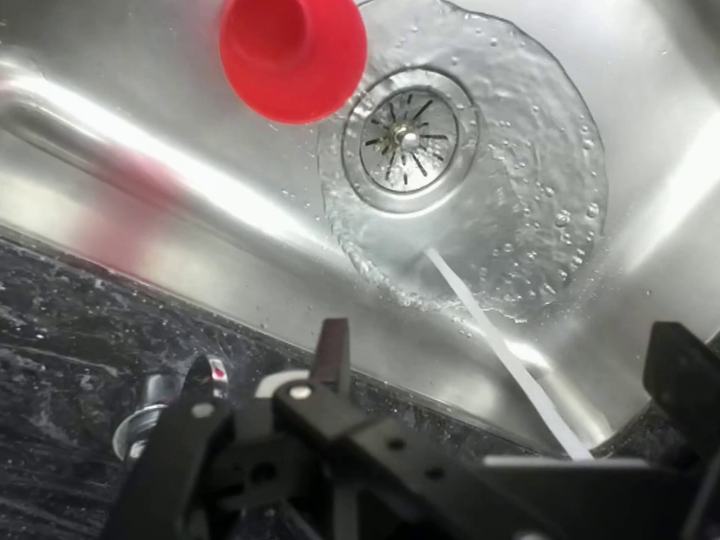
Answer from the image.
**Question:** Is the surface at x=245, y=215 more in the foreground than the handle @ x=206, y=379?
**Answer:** No.

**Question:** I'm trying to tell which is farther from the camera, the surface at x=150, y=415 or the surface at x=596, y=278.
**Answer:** The surface at x=596, y=278.

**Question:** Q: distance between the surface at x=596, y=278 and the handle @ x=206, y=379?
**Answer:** 398 mm.

